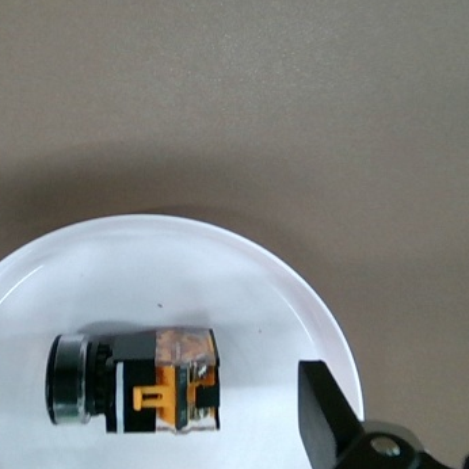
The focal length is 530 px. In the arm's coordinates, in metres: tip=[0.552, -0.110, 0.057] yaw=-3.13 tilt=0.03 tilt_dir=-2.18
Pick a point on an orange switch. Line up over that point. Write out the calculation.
Orange switch: pixel (134, 381)
Where the gripper would land: (148, 306)
Offset right in the image ~ -0.005 m
Offset up in the image ~ -0.019 m
Image right, in the arm's axes = (cos(yaw), sin(yaw)) = (cos(-3.13), sin(-3.13)) = (-1.000, -0.012)
Image up, in the arm's axes = (-sin(yaw), cos(yaw)) = (0.012, -1.000)
Move = offset right * image right + offset up * image up = -0.005 * (-1.000, -0.012) + (-0.019) * (0.012, -1.000) = (0.005, 0.019) m
Target = tip + move = (0.552, -0.110) + (0.005, 0.019) = (0.557, -0.091) m
Length of the move = sqrt(0.005**2 + 0.019**2) = 0.01965 m
Lined up to begin with (within 0.02 m)? 0.01965 < 0.02, so yes
